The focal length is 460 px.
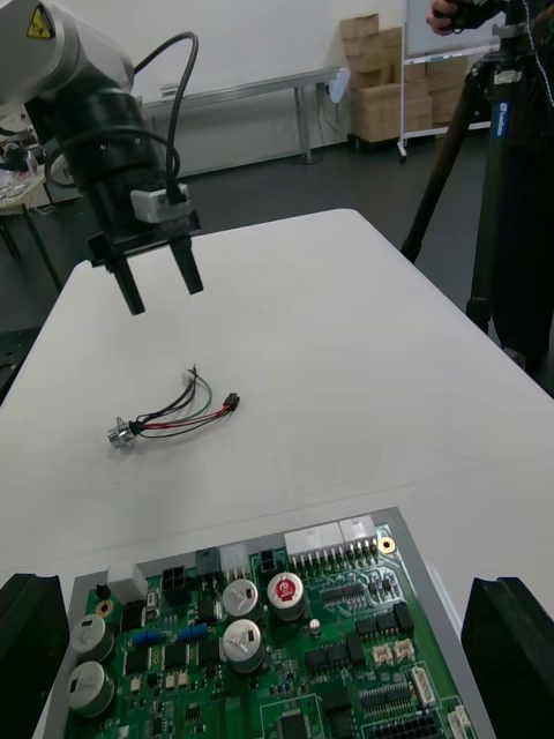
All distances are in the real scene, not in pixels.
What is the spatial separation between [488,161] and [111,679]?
1034 millimetres

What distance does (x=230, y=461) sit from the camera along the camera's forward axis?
1.693ft

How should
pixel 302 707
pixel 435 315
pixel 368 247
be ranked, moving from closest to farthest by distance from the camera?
pixel 302 707
pixel 435 315
pixel 368 247

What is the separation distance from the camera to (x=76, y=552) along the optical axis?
444mm

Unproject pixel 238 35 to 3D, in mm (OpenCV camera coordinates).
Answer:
(-300, -3125, 4177)

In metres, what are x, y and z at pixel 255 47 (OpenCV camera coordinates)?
(-0.142, -3.058, 4.250)

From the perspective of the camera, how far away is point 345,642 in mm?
214

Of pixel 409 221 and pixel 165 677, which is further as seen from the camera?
pixel 409 221

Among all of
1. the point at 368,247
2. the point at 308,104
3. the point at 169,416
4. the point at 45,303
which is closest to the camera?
the point at 169,416

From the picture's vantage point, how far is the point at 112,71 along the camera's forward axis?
1.388ft

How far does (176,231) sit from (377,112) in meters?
4.70

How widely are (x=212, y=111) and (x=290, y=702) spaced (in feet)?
16.99

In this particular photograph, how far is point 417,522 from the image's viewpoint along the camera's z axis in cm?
41.5

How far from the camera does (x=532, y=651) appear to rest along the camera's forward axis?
0.252 ft

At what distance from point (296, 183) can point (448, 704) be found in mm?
4492

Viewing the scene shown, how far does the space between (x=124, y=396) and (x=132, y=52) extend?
468.6 centimetres

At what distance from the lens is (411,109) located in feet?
14.13

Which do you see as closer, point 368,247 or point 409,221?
point 368,247

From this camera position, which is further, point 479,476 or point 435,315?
point 435,315

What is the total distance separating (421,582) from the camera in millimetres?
232

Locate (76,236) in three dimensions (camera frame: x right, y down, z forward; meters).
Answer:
(-1.662, -1.155, 3.869)

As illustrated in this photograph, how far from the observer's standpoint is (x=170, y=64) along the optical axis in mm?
4214

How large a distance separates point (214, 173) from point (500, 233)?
4.60 meters
